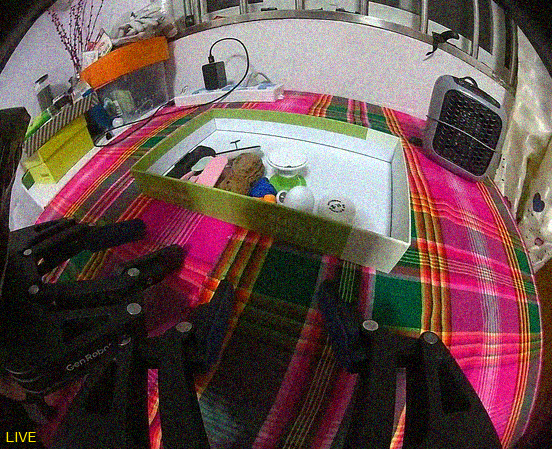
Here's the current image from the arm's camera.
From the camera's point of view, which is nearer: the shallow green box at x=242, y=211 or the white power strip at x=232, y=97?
The nearer one is the shallow green box.
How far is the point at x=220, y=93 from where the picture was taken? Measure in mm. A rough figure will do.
About 369 mm.
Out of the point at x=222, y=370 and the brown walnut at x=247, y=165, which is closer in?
The point at x=222, y=370 is nearer the lens.
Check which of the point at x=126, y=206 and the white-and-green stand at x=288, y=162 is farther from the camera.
My answer is the point at x=126, y=206.
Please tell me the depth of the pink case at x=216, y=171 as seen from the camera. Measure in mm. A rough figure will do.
Estimated at 168 mm.
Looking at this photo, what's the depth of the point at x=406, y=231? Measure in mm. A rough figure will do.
Maybe 115 mm.
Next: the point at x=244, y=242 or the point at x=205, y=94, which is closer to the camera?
the point at x=244, y=242
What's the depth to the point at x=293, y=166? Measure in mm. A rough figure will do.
Its depth is about 153 mm.
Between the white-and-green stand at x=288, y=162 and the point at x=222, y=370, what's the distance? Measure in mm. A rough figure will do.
Looks like 148 mm.
